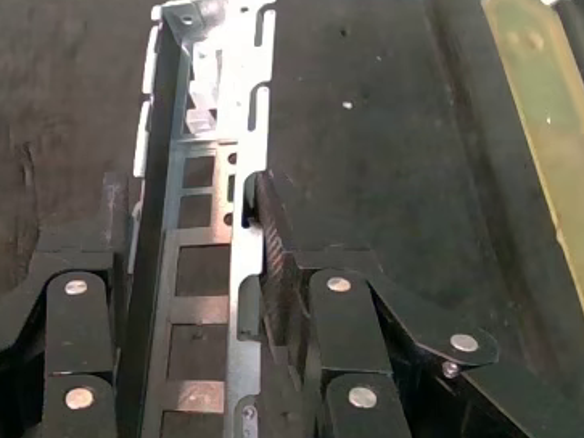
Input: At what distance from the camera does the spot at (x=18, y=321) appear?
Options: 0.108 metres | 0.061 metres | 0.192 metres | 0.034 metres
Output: 0.108 metres
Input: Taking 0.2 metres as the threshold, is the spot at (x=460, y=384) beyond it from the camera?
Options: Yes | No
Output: No
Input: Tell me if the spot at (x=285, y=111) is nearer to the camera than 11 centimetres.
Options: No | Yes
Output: No
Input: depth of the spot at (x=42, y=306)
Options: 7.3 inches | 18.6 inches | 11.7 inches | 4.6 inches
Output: 4.6 inches
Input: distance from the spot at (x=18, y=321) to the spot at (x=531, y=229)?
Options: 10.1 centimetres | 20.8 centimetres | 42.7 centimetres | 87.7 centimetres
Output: 20.8 centimetres
